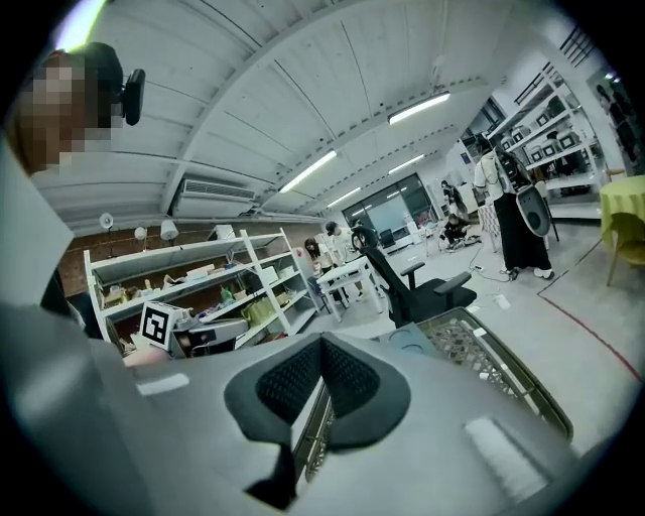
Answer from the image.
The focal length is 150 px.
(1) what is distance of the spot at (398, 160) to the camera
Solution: 372 cm
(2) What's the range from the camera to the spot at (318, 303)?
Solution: 325 cm
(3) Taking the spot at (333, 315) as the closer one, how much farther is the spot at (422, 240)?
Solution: 227 cm
